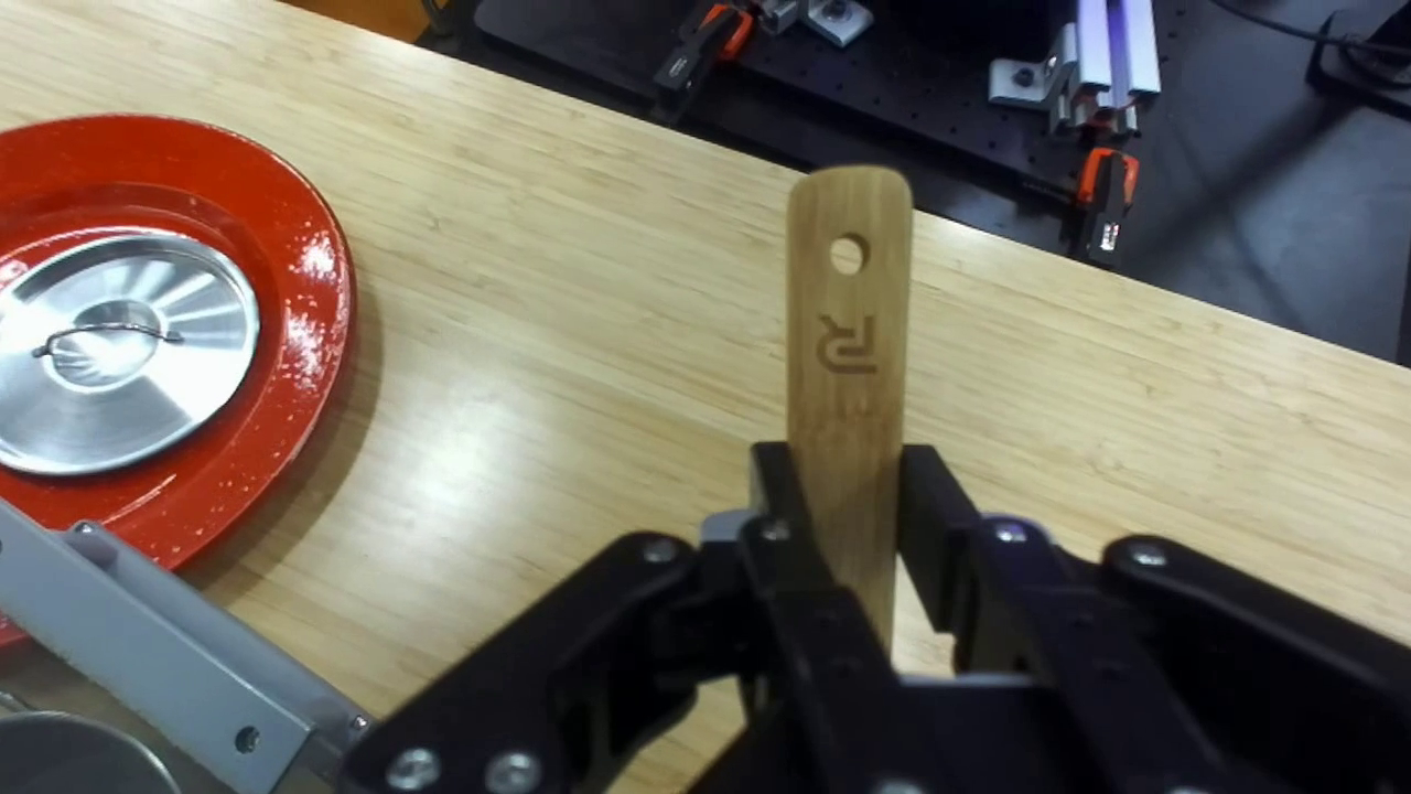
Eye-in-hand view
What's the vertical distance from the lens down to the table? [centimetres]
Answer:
approximately 31.3 centimeters
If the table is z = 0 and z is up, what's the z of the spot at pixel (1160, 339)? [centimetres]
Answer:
approximately 0.0 centimeters
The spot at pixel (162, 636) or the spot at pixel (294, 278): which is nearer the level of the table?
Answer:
the spot at pixel (294, 278)
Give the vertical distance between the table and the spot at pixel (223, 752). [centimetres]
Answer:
approximately 7.4 centimeters
